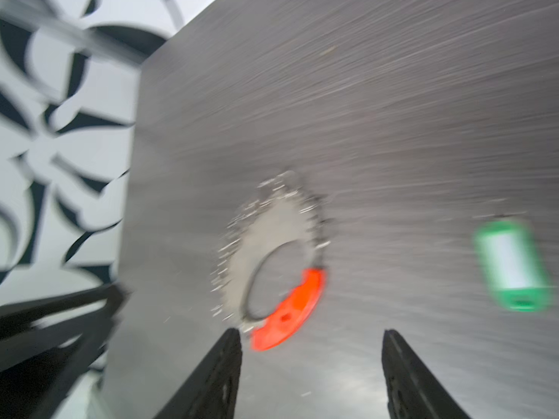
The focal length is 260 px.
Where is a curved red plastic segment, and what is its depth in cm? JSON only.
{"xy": [290, 314], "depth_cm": 24.2}
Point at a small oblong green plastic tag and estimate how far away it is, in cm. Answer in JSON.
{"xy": [516, 276], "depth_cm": 14.7}
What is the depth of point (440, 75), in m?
0.19
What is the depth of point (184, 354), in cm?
36.0
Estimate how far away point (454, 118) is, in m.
0.18
